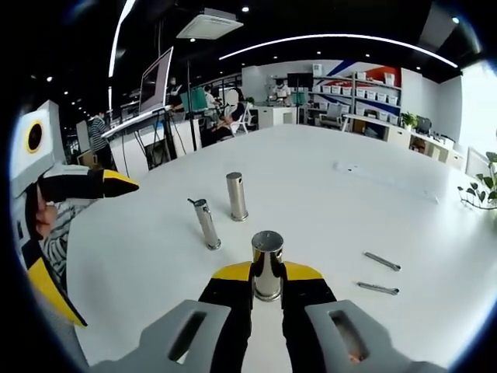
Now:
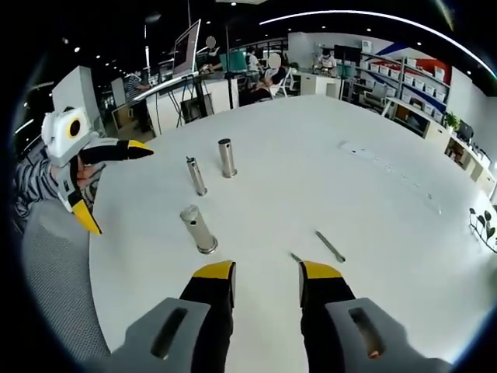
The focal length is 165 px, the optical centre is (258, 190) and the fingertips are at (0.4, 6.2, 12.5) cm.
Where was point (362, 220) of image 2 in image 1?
[392, 230]
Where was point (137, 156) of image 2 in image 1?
[116, 194]
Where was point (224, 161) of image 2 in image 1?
[233, 201]
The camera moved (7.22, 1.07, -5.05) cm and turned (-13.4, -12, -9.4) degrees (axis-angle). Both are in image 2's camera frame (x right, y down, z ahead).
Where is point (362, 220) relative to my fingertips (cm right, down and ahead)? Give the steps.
In image 1: (392, 230)
Lens distortion: too large to triangulate
Depth by eye ≈ 19.5 cm
Right of the camera ≈ 14.5 cm
Down from the camera ≈ 4.2 cm
Offset = (right, down, depth) - fingertips = (14.5, 4.2, 19.5) - (0.4, 6.2, 12.5) = (14.1, -2.0, 7.0) cm
Would the fingertips close on that exact spot? no
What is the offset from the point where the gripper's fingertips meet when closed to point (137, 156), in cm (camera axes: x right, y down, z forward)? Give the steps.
In image 1: (116, 194)
Lens distortion: too large to triangulate
Depth by eye ≈ 20.9 cm
Right of the camera ≈ -19.6 cm
Down from the camera ≈ -5.5 cm
Offset = (right, down, depth) - fingertips = (-19.6, -5.5, 20.9) - (0.4, 6.2, 12.5) = (-20.0, -11.7, 8.4) cm
Would the fingertips close on that exact spot? no
